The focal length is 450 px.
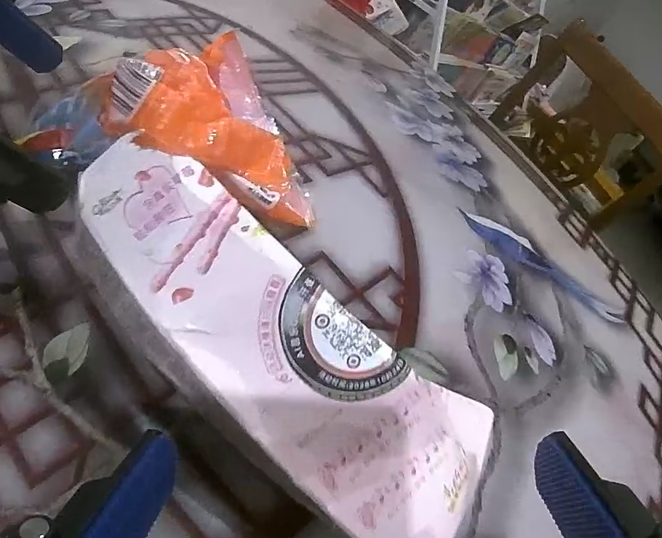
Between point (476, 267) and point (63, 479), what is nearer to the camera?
point (63, 479)

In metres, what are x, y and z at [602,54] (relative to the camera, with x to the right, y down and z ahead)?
(0.582, -0.492, 0.770)

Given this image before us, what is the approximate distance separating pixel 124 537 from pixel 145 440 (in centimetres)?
2.6

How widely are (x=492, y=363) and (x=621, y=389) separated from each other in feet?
0.497

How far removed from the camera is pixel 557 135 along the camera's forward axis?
2.916ft

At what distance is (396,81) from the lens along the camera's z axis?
0.415 m

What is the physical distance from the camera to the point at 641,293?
42.2cm

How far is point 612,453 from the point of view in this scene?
0.227 metres

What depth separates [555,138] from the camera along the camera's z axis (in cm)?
89.2

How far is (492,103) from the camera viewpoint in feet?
4.606

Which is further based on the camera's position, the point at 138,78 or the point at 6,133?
the point at 6,133

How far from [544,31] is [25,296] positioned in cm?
181.9

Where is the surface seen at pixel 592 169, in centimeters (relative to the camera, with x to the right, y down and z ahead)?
(56.7, -23.3, 84.8)

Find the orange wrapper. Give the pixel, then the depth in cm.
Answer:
(216, 129), 17.0 cm

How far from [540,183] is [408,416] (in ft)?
1.333

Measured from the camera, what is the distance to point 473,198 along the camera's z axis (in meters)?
0.329

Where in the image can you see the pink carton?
(281, 332)

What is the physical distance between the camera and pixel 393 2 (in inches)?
33.01
